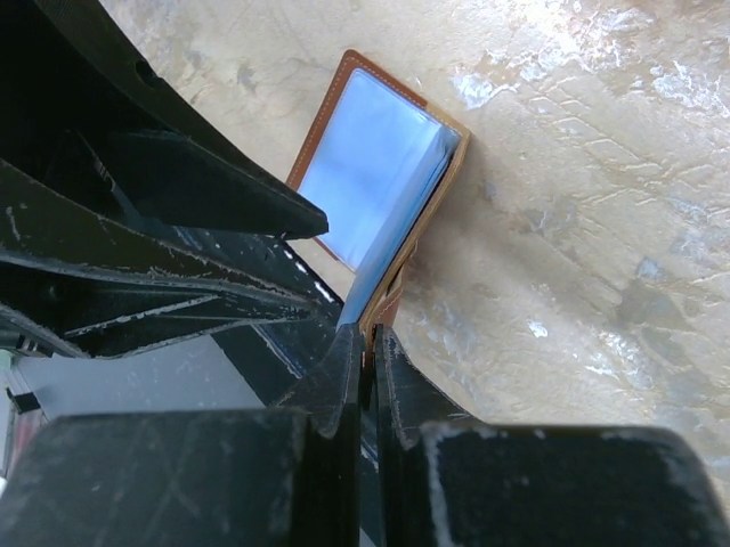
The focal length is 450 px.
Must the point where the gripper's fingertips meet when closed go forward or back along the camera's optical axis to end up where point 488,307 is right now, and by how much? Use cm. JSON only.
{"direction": "forward", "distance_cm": 7.5}

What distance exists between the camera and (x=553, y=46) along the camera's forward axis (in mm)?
186

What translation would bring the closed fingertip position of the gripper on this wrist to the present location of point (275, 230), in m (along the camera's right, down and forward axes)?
(-0.038, -0.038, 0.031)

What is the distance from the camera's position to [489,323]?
0.225 metres

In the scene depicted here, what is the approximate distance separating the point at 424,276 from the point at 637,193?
0.106 metres

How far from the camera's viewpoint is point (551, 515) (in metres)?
0.029

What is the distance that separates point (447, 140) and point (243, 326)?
20.1 cm

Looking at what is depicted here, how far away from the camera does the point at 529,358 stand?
0.710ft

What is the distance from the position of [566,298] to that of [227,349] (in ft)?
0.821

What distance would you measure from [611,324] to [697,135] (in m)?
0.080

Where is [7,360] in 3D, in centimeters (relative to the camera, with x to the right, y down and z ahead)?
(-52.4, 11.5, 63.3)

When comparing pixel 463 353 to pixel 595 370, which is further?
pixel 463 353

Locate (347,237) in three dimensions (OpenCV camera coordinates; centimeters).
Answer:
(-1.5, -2.4, 25.5)

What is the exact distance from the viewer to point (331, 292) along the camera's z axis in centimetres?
28.2

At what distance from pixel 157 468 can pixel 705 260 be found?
0.199 m

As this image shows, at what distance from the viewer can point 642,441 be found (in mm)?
32

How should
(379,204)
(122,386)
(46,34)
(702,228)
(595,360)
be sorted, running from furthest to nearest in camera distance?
(122,386) > (379,204) > (595,360) > (702,228) > (46,34)

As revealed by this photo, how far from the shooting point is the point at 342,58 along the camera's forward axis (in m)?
0.246

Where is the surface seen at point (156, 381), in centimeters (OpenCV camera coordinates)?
(-20.4, 9.5, 41.8)

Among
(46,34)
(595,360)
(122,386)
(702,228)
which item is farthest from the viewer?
(122,386)

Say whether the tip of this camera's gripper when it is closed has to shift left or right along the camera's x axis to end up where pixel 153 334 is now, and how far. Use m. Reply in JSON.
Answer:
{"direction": "left", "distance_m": 0.075}

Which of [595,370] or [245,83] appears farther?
[245,83]

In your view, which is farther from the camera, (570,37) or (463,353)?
(463,353)

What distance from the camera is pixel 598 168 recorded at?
185mm

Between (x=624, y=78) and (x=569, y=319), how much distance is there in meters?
0.102

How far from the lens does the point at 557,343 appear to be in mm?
207

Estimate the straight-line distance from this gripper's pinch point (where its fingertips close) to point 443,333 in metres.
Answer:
0.100
